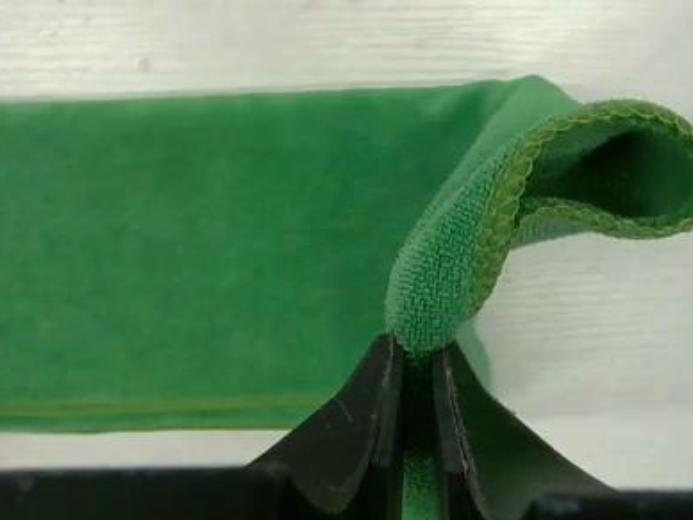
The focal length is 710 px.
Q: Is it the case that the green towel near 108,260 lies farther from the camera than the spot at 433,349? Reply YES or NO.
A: YES
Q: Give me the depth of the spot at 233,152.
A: Maybe 301 mm.
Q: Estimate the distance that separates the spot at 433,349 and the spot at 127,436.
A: ~246 mm
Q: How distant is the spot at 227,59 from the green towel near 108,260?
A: They're about 97 mm apart.
